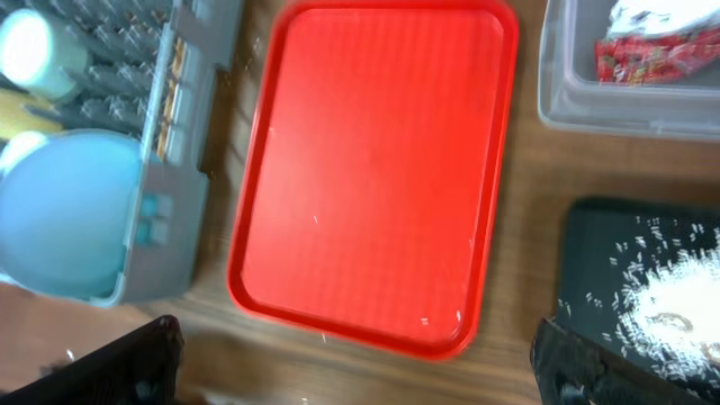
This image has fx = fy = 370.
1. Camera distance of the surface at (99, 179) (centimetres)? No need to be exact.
The depth is 38 cm.
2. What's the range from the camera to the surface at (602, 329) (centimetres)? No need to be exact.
Somewhere near 36 cm.
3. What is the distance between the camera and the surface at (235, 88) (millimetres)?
I'd say 500 mm.
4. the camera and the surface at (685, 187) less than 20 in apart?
Yes.
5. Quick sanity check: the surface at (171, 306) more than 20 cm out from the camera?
Yes.
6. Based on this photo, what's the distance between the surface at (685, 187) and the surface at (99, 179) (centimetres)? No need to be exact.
~59 cm
